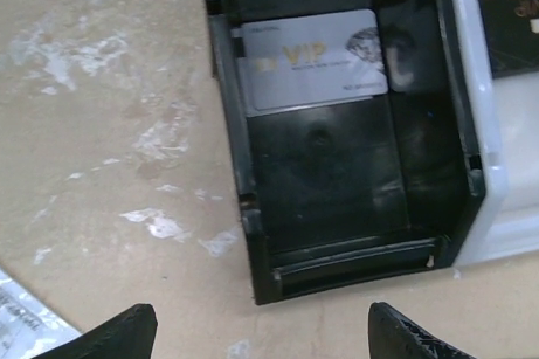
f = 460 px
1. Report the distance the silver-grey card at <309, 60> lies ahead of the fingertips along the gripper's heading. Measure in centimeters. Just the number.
18.8
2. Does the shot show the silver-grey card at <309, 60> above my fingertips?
yes
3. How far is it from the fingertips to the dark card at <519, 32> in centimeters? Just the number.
27.1
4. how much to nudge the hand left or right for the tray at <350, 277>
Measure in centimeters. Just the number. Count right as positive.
4.5
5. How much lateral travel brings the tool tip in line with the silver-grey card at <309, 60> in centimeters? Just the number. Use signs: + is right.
2.4
